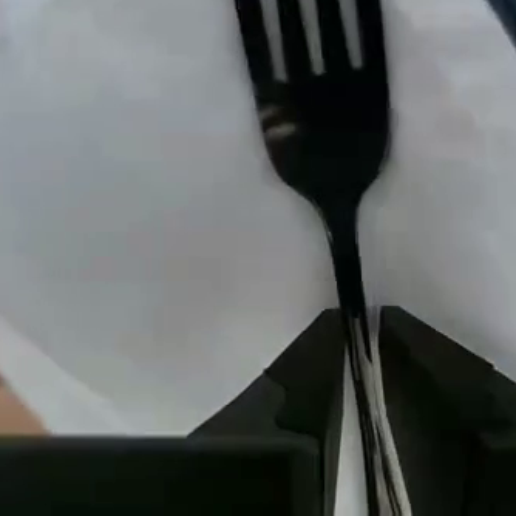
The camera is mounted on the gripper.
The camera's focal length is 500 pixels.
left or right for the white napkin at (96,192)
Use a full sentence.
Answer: Measured against the claw, the white napkin at (96,192) lies left.
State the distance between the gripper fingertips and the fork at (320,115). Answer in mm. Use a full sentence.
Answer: From the fingertips, the distance to the fork at (320,115) comes to 46 mm.
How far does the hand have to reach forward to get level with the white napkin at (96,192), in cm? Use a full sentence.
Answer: The forward offset of the white napkin at (96,192) from the gripper's fingertips along the approach axis is 0.6 cm.
